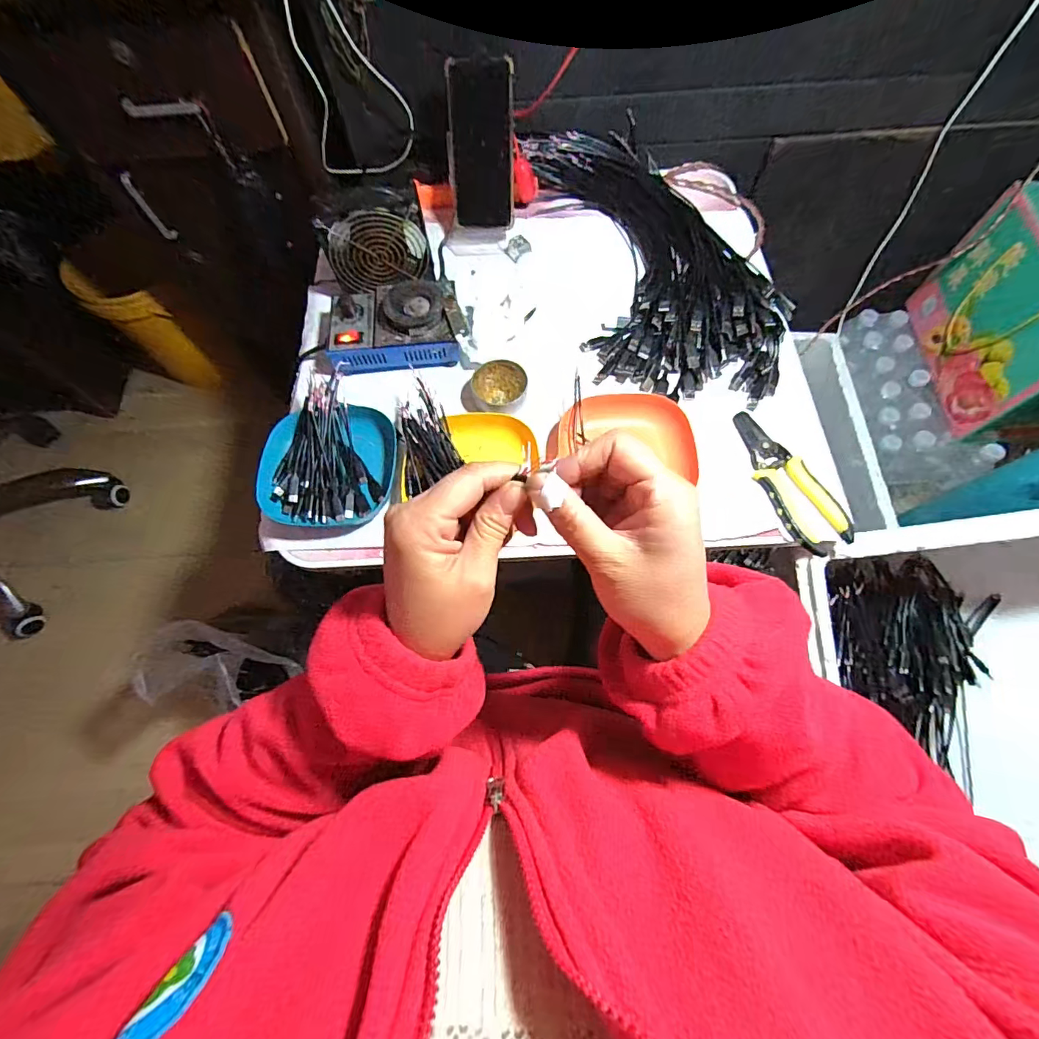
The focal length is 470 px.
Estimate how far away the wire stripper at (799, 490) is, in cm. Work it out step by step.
Edge pixels: (739, 411), (848, 543)
Actual size ≈ 17.8 cm
Size in pixels = sqrt((848 - 739)^2 + (543 - 411)^2) = 171 px
Distance from the camera = focal length * actual size / size in pixels = 470 * 17.8 / 171 = 48.9 cm
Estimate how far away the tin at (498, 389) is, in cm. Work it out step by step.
Edge pixels: (468, 384), (527, 384)
Actual size ≈ 6.8 cm
Size in pixels = 527 - 468 = 59 px
Distance from the camera = focal length * actual size / size in pixels = 470 * 6.8 / 59 = 54.2 cm
